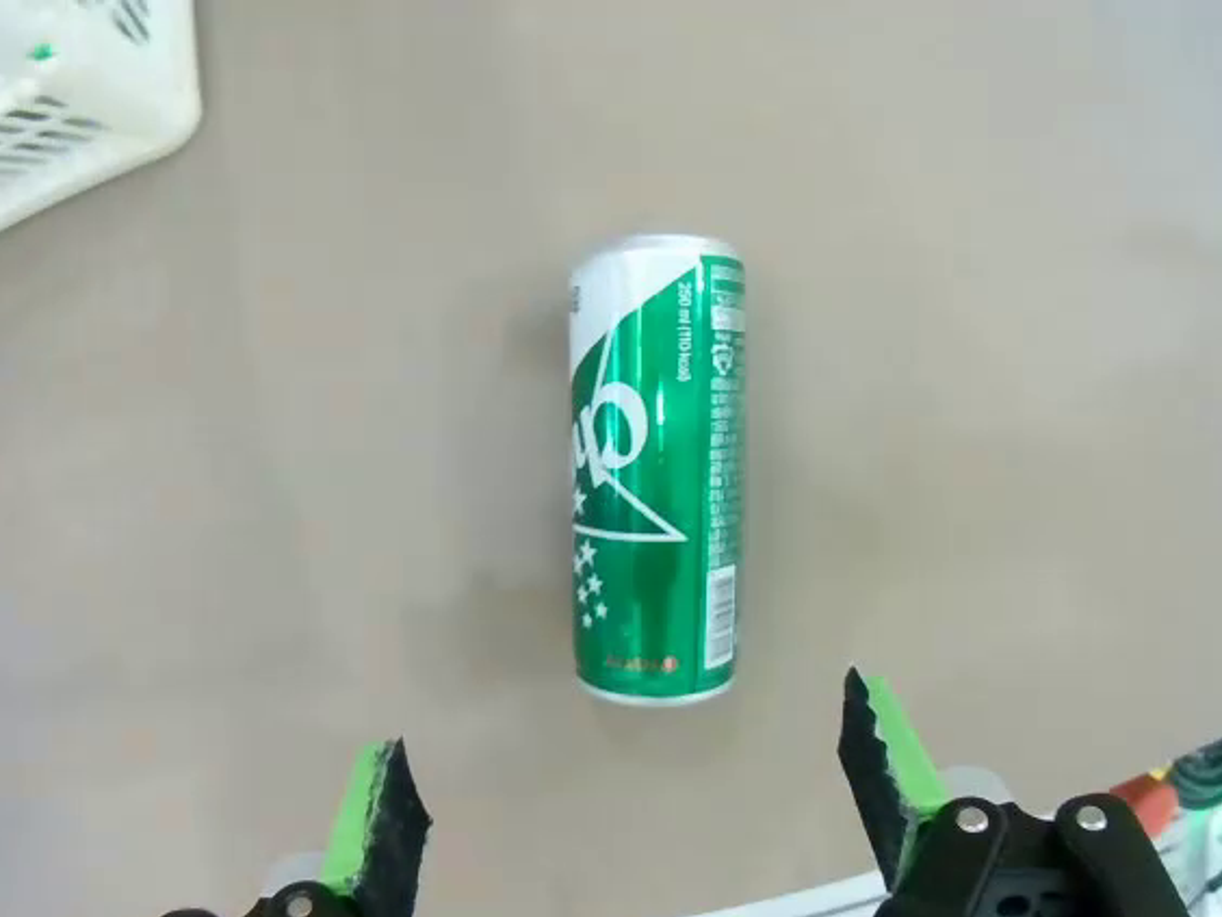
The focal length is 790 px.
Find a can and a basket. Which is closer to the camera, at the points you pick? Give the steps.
Can: at (661, 298), depth ~ 20.5 cm
Basket: at (16, 102), depth ~ 15.8 cm
Compare the depths: 15.8 < 20.5
Closer: basket
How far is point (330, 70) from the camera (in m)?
0.235
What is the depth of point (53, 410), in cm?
25.4
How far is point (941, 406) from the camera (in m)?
0.259
